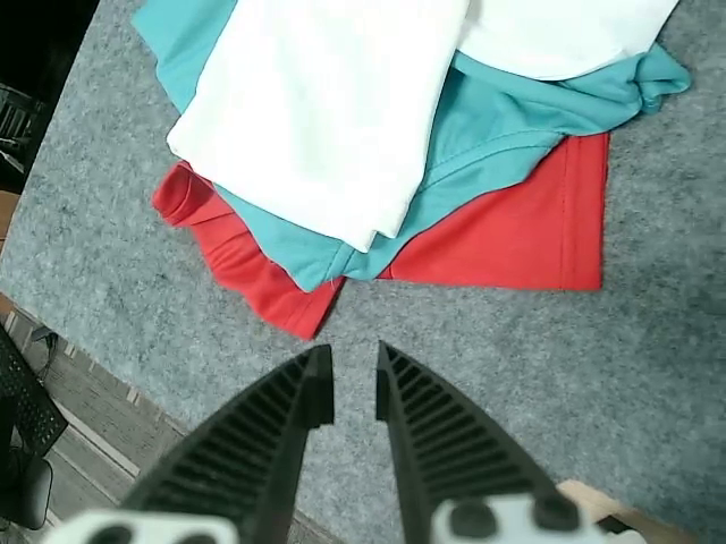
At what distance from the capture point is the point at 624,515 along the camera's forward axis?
0.238 m

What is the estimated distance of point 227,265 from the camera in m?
0.314

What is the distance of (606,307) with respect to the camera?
0.811ft

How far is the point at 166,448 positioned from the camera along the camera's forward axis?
1134mm

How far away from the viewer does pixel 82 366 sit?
48.60 inches

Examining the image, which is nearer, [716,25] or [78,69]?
[716,25]

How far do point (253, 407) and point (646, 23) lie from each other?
0.818ft

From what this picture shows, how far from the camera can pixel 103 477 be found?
118.1 cm

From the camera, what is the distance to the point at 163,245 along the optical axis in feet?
1.141

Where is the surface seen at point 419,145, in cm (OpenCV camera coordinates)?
(3.0, -6.6, 26.3)

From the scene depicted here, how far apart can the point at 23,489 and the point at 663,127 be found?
1356mm

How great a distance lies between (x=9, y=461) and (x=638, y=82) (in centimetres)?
137.0

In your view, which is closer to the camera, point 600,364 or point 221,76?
point 600,364

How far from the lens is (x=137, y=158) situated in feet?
1.191

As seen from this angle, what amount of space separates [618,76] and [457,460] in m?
0.201

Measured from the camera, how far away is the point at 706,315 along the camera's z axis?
23.3cm

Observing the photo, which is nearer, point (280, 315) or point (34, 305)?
point (280, 315)

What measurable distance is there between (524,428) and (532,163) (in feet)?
0.432

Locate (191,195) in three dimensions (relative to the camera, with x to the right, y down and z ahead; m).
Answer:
(-0.106, -0.048, 0.319)

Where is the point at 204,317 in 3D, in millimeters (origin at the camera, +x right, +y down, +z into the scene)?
(-101, 29, 331)

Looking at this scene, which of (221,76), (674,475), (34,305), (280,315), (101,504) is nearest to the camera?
(674,475)

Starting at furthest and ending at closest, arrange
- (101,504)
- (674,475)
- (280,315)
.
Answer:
1. (101,504)
2. (280,315)
3. (674,475)

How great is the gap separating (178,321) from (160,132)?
0.133 meters
